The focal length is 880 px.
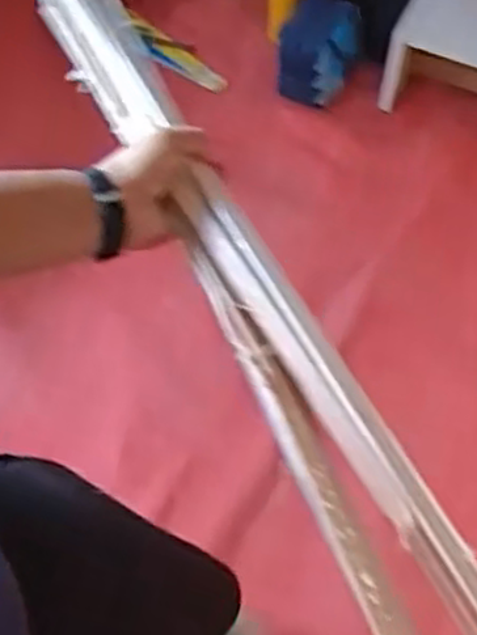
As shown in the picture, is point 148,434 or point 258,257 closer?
point 258,257

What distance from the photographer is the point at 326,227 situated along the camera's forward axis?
191.5 cm

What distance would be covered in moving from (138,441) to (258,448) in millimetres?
231

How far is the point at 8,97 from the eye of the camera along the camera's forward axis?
2213mm

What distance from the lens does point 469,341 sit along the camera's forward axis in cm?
175.5

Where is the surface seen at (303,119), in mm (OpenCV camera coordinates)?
(149, -462, 2026)

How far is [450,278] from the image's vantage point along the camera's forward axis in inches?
71.50

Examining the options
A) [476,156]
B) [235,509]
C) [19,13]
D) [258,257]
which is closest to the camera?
[258,257]

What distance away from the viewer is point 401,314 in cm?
180.0

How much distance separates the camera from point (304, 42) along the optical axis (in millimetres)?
1943

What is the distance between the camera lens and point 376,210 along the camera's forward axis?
1.922m

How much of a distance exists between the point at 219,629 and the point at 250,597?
0.634m

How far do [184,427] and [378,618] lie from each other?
1.115 metres

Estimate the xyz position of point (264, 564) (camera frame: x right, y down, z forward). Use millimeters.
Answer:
(49, 410, 1582)

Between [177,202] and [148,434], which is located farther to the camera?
[148,434]

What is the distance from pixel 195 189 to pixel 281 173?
4.304ft

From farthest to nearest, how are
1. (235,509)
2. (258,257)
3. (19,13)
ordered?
(19,13) → (235,509) → (258,257)

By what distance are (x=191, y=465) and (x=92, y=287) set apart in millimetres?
367

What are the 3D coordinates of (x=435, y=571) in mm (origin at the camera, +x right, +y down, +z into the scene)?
(131, 166, 603)

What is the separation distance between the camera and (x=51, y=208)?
0.627 meters

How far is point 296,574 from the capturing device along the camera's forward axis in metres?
1.565

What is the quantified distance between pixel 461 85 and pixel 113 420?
3.510 ft
